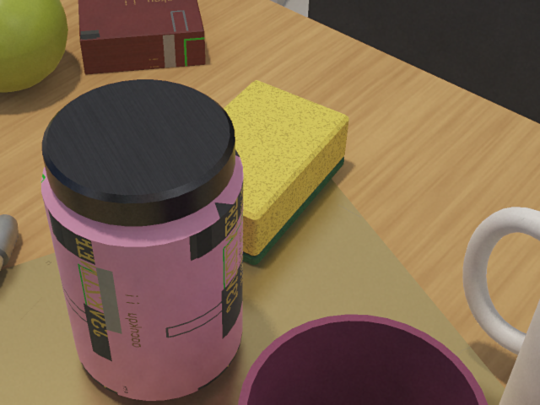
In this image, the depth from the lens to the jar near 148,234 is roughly 29 centimetres.
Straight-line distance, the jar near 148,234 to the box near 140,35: 26 centimetres.
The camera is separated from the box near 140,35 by 53 centimetres.
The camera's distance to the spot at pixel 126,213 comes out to 29 centimetres.
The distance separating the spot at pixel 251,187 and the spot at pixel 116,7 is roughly 20 centimetres.
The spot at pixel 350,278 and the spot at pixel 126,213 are 16 centimetres apart.
